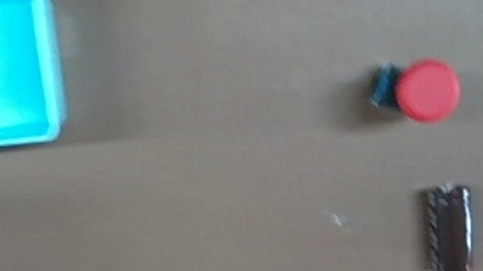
width of the red button? (Unit: m) No need to be exact. Leave out the unit.
0.04
